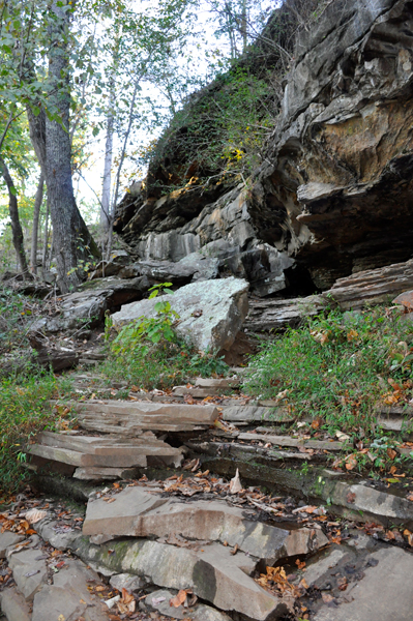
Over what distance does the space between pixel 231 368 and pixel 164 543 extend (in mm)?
3642

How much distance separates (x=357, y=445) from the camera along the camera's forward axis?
3.30 meters

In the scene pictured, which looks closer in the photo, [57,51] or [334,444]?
[334,444]

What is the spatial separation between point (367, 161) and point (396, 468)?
15.6 feet

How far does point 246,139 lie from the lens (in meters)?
9.89

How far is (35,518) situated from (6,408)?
126 centimetres

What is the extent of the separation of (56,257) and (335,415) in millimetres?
9225

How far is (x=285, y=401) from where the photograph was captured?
420 centimetres

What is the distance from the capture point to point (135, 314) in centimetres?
770

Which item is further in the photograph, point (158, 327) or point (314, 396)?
point (158, 327)

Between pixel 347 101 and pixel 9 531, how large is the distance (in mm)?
6740

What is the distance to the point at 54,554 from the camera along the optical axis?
298 centimetres

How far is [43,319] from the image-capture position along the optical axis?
8.36m

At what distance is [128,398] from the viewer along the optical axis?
16.6ft

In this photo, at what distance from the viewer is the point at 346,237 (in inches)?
293

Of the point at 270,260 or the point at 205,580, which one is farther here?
the point at 270,260

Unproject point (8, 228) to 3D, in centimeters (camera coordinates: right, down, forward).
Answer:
(-698, -291, 1341)

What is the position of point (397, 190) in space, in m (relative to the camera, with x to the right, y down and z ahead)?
(2.97, -1.85, 5.88)

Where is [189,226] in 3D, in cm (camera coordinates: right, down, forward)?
(-62, -313, 1411)

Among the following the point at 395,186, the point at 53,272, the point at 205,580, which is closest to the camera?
the point at 205,580

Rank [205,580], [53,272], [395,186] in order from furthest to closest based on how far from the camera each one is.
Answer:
[53,272] > [395,186] > [205,580]

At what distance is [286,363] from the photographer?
471cm

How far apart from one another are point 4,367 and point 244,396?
12.6 ft
